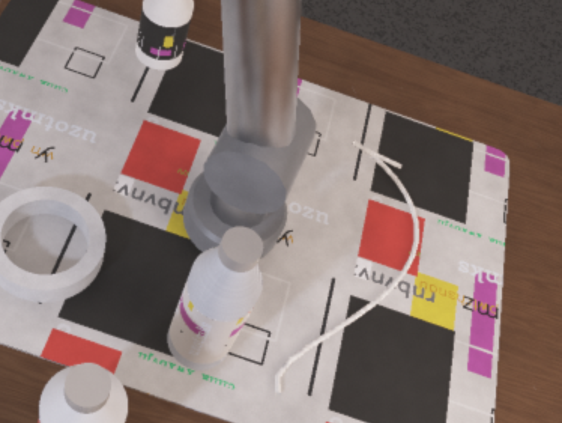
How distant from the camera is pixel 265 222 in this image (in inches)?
28.45

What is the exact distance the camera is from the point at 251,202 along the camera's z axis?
652 mm

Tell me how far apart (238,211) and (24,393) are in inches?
9.29

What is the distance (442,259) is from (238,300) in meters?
0.305

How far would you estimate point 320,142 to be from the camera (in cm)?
84.1

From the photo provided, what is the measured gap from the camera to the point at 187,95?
0.826 meters

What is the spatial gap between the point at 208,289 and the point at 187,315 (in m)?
0.050

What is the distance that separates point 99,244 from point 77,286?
0.042m

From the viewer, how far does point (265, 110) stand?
58.5 centimetres

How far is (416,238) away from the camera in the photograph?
80.0 cm

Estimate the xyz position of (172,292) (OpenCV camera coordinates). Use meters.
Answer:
(-0.098, 0.073, 0.696)

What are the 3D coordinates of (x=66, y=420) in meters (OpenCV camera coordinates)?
(-0.142, 0.138, 0.505)

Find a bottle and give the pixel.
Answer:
(217, 300)

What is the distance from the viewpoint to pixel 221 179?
0.642 m

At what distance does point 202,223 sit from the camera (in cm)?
70.3
